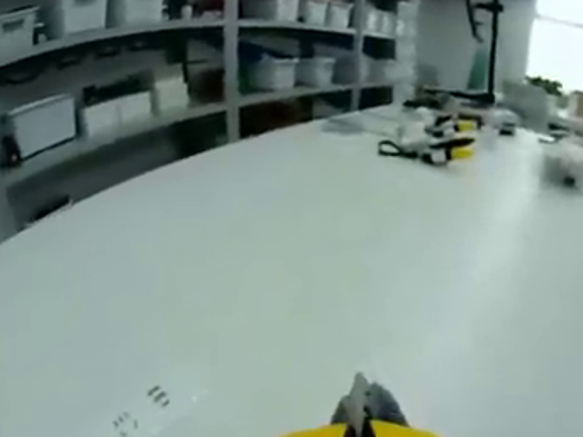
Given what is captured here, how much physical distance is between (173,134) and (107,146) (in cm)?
56.1

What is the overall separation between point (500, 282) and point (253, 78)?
2750mm

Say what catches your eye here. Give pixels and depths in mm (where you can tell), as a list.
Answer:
- big white table (363, 249): 466 mm
- towel (365, 402)

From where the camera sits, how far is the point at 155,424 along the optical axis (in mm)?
244

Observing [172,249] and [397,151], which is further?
[397,151]

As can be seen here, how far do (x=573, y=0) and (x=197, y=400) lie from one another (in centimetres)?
605.3

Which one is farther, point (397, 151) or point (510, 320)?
point (397, 151)

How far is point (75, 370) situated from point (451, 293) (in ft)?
1.368

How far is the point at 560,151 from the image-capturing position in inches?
26.38

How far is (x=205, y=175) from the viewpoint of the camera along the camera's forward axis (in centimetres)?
76.9

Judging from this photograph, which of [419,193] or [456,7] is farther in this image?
[456,7]

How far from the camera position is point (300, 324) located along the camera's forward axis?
0.346 m

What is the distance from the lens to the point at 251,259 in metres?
0.456

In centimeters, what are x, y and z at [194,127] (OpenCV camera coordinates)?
(-79.0, -72.9, 275.7)

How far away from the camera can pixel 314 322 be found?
0.346 meters

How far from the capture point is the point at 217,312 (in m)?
0.368

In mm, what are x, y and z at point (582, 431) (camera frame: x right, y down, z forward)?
(236, 172, 185)

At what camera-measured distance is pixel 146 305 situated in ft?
1.258
